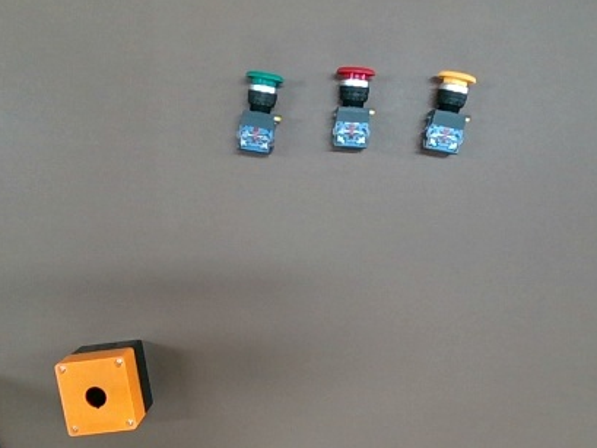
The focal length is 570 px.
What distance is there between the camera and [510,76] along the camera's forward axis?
584mm

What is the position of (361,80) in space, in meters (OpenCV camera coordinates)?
(0.061, -0.138, 0.560)

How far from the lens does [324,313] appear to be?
61.0 cm

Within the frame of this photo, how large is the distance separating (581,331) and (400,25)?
379 mm

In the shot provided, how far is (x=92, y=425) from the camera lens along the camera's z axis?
0.56m

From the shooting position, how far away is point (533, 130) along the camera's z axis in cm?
58.9

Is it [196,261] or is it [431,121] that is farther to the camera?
[196,261]

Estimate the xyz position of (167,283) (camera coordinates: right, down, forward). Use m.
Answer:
(-0.142, 0.066, 0.610)

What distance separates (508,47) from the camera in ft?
1.91

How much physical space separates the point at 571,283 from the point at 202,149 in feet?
1.38

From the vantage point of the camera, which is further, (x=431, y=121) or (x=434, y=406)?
(x=434, y=406)

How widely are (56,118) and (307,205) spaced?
0.28m

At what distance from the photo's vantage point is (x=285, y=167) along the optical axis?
597 mm

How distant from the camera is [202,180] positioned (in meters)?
0.60

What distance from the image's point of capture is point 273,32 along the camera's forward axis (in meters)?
0.58

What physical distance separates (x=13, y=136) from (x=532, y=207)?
55.0 cm

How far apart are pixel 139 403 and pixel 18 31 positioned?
0.40 m

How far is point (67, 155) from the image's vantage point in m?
0.60

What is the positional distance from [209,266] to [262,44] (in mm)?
236

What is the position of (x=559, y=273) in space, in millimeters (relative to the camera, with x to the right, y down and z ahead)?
(281, 54, 601)
